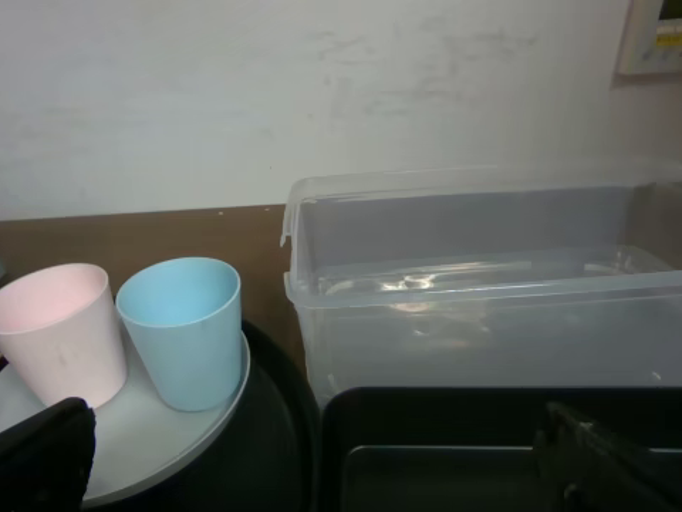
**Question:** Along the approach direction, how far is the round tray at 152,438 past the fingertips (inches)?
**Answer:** Looks like 5.9 in.

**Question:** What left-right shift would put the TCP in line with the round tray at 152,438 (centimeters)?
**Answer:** Probably 10.4 cm left.

